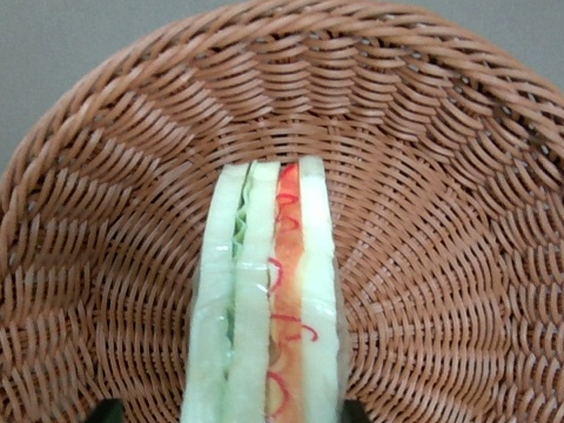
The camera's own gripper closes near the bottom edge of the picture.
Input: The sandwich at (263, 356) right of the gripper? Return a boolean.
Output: true
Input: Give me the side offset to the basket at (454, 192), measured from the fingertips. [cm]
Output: right by 10.3 centimetres
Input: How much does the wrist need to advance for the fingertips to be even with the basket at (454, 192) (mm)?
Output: 72 millimetres
